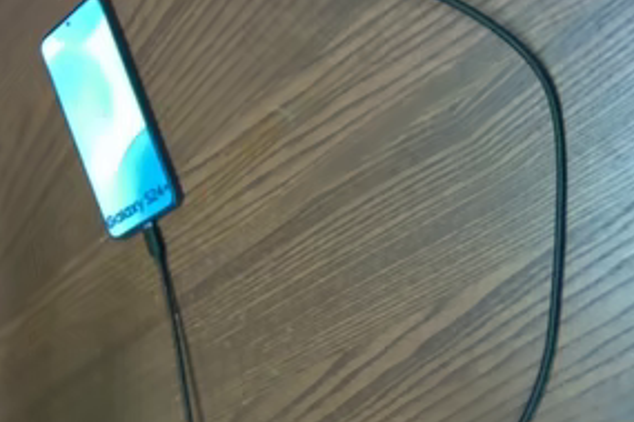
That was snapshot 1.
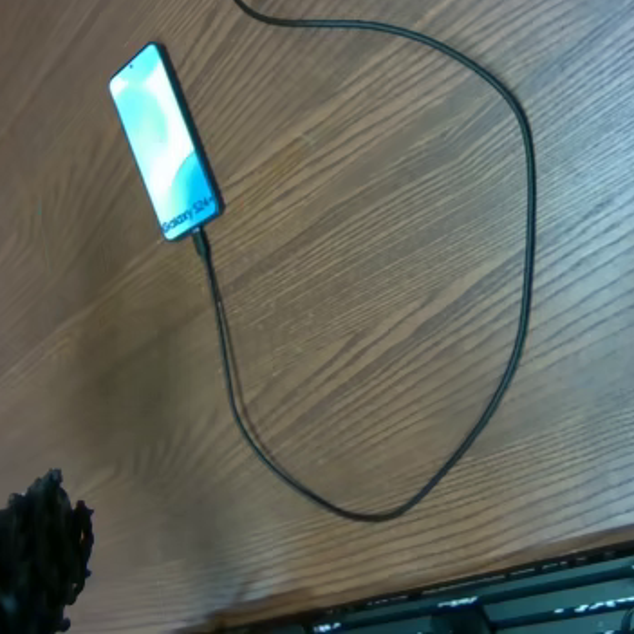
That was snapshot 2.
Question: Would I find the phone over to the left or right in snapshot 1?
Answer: left

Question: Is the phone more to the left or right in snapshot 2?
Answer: left

